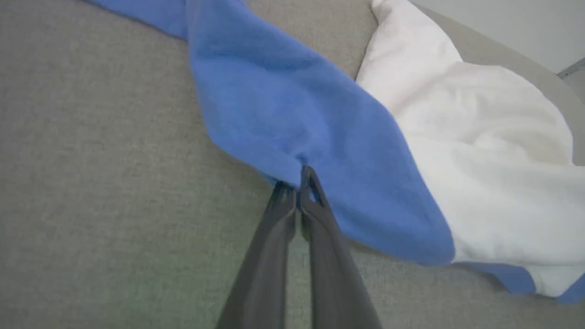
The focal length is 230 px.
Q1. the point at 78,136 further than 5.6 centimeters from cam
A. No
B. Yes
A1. B

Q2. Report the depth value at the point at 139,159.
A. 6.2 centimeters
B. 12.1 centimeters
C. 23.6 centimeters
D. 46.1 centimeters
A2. B

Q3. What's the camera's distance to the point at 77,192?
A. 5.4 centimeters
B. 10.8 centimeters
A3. B

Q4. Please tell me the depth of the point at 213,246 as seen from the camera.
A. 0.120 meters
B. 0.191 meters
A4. A

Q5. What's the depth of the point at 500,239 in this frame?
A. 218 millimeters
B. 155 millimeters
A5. B

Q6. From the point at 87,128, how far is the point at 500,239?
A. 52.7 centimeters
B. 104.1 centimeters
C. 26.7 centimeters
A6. C

